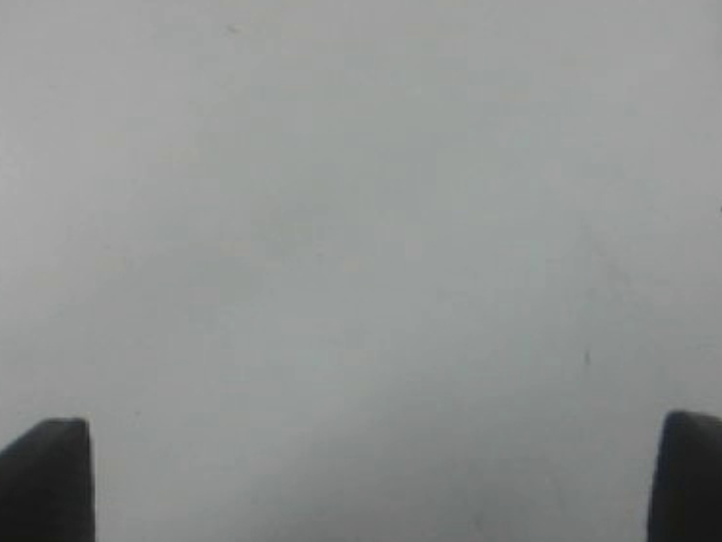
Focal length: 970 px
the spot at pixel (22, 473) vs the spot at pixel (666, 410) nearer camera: the spot at pixel (22, 473)
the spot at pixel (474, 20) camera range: 0.326 meters
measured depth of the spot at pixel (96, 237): 0.289 meters
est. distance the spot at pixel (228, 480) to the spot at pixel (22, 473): 0.195 meters
